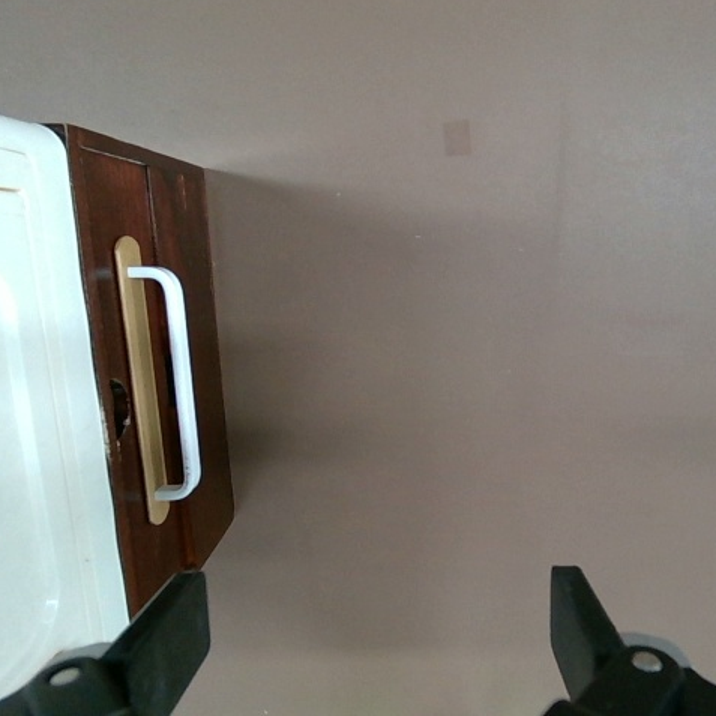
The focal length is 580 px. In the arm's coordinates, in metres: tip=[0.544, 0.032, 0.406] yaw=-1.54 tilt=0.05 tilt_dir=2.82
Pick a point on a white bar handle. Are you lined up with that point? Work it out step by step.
White bar handle: at (180, 380)
Going straight down, the gripper lands at: (409, 331)
Offset right in the image ≈ -0.158 m
Offset up in the image ≈ -0.009 m
Image right, in the arm's axes = (cos(yaw), sin(yaw)) = (cos(-1.54), sin(-1.54)) = (0.031, -1.000)
Image up, in the arm's axes = (-sin(yaw), cos(yaw)) = (1.000, 0.031)
Move = offset right × image right + offset up × image up = -0.158 × (0.031, -1.000) + (-0.009) × (1.000, 0.031) = (-0.014, 0.158) m
Target = tip + move = (0.544, 0.032) + (-0.014, 0.158) = (0.530, 0.190) m
Length of the move = √((-0.014)² + 0.158²) = 0.159 m
Lined up (within 0.02 m)? 0.159 ≥ 0.02, so no
